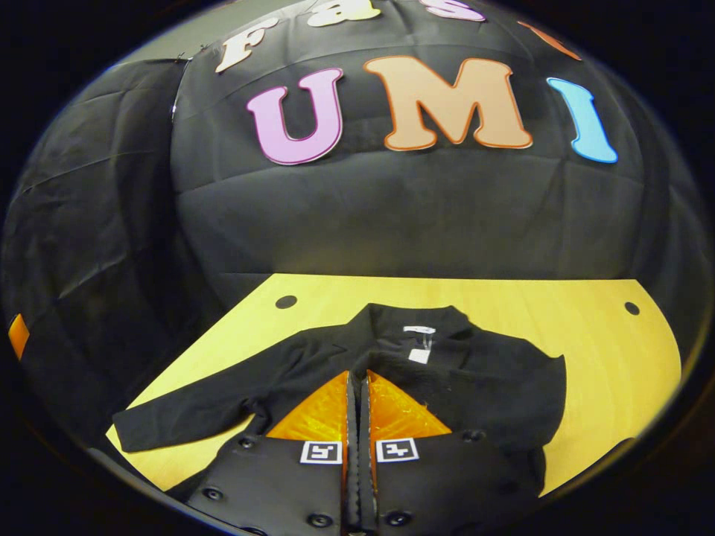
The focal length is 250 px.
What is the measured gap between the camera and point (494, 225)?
528mm

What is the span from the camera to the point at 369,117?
0.485 m

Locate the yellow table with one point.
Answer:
(609, 350)

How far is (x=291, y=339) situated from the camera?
16.51 inches

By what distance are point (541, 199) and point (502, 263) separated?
222 mm

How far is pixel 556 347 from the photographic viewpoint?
297 millimetres

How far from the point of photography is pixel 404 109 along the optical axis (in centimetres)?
45.3

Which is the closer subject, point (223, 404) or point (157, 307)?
point (223, 404)

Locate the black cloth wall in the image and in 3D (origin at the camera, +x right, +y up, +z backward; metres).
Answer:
(401, 216), at (0.108, 0.147, -0.589)

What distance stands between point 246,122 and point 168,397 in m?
0.770

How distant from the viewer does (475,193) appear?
0.509m

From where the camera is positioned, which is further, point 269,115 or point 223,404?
point 269,115

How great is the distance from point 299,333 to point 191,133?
0.801m

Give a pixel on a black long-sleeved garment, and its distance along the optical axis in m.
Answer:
(475,380), 0.269 m

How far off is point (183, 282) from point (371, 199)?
817 mm

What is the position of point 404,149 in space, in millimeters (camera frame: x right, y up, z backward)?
(109, 318, -507)

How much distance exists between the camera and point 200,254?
0.802 metres

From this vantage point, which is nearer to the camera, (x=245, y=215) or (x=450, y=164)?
(x=450, y=164)

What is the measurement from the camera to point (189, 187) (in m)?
0.660

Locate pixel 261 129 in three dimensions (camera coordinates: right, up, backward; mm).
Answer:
(-259, 448, -542)
